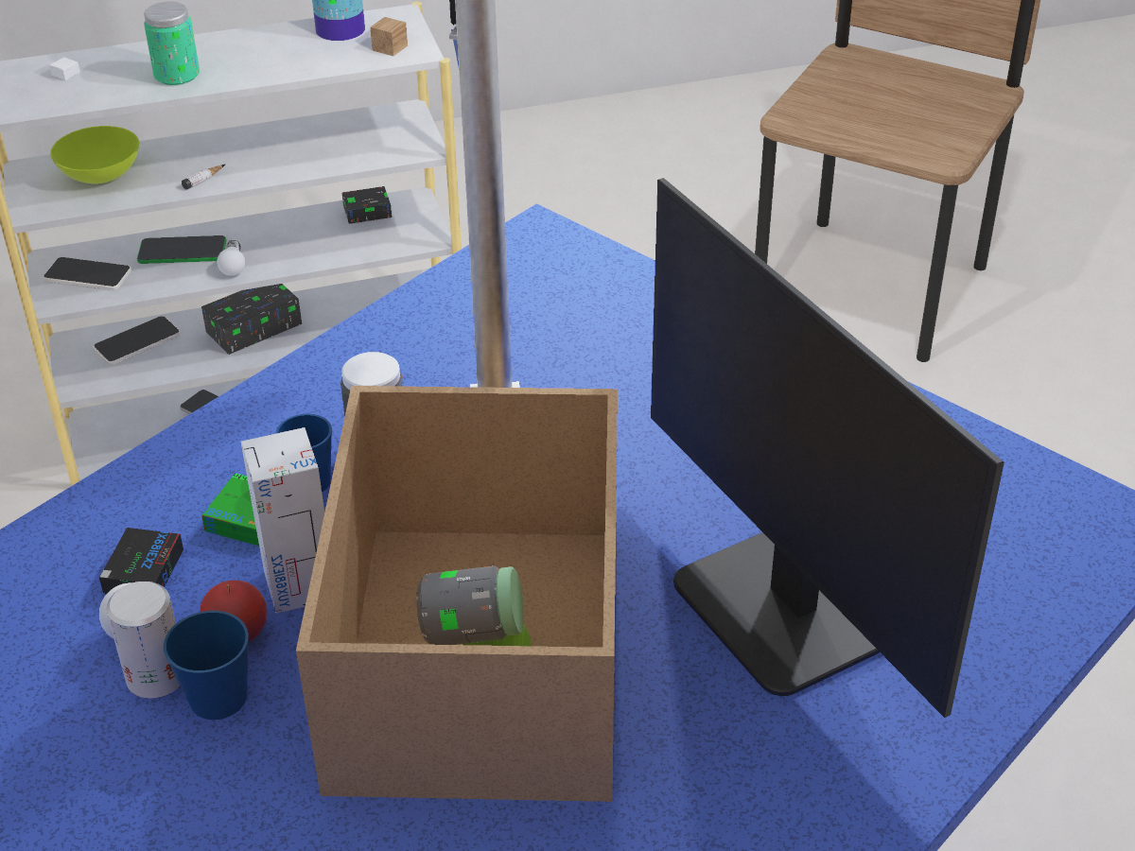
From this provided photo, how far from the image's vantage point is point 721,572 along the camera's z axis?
1.94 meters

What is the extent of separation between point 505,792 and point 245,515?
512 millimetres

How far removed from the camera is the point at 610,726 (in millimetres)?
1623

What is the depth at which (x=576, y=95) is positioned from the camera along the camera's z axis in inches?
171.26

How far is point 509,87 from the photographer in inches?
168.48

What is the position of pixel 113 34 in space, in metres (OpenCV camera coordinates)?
(-1.065, -0.916, 3.893)

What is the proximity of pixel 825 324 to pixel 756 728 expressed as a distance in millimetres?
454

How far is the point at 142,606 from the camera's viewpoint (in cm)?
174.8

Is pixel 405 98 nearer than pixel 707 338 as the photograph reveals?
No

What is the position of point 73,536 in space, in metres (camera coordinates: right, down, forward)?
(-0.597, 0.134, 2.007)

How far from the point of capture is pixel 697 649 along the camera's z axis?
1858 millimetres

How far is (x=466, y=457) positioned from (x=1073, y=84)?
3019mm

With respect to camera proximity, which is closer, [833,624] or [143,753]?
[143,753]

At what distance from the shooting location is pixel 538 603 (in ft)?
6.26

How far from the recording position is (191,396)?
3.40 metres

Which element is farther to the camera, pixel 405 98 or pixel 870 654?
pixel 405 98

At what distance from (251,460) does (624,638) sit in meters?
0.46
